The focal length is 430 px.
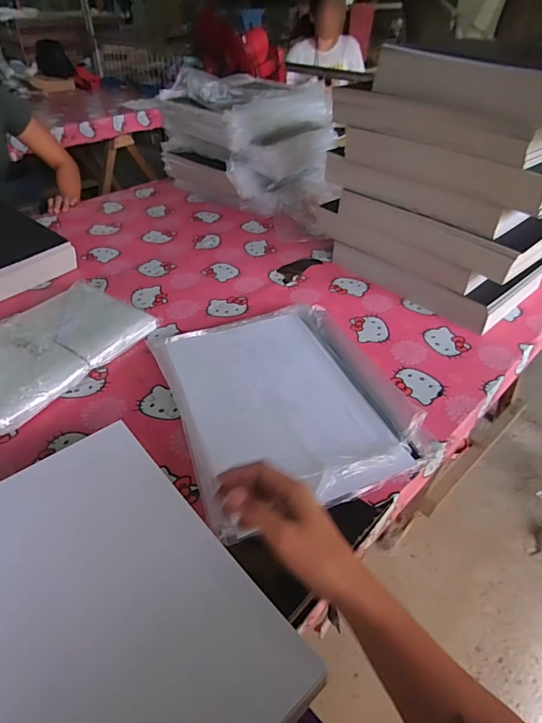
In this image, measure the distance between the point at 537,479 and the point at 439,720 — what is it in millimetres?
1623

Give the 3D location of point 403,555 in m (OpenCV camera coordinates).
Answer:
(0.433, 0.635, 1.407)

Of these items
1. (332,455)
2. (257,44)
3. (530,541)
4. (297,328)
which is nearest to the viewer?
(332,455)

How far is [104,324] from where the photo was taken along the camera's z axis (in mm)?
801

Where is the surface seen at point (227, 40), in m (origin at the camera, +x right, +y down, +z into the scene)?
(-0.183, -1.348, 1.810)

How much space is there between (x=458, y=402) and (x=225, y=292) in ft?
1.705

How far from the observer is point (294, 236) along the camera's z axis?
1.152 meters

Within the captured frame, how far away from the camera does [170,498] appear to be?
49.8 centimetres

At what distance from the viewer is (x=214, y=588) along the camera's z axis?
45.2 centimetres

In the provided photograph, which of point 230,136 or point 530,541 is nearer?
point 230,136

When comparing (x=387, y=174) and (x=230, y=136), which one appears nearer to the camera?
(x=387, y=174)

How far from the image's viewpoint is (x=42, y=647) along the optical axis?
0.383m

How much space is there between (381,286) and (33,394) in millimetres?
720

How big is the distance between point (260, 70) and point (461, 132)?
1.513 metres

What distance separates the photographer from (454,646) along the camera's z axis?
1.287 meters

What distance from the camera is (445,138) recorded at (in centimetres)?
73.9

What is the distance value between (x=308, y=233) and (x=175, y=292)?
44.7 cm

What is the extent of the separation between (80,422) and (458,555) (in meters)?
1.272

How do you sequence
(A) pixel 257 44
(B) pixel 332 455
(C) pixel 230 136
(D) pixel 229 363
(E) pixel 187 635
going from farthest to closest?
1. (A) pixel 257 44
2. (C) pixel 230 136
3. (D) pixel 229 363
4. (B) pixel 332 455
5. (E) pixel 187 635

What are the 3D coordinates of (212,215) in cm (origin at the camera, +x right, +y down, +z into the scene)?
(-17.1, -42.6, 125.5)

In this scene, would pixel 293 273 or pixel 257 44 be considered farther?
pixel 257 44

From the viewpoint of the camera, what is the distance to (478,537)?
1.415 m

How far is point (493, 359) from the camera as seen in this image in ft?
2.550
